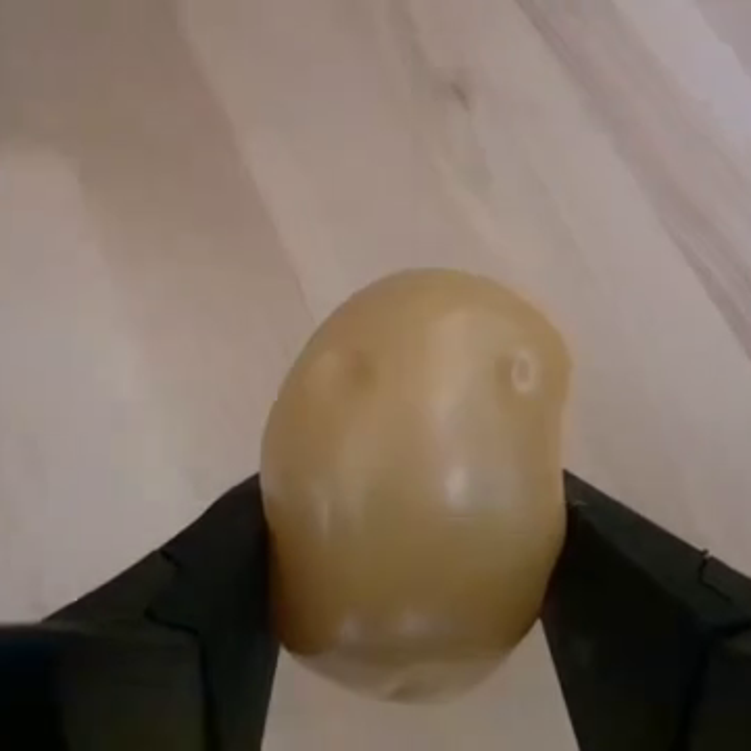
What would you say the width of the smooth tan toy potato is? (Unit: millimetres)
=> 37 mm or so.
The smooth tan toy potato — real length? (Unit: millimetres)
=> Looks like 54 mm.
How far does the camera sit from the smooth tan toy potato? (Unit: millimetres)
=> The depth is 73 mm.
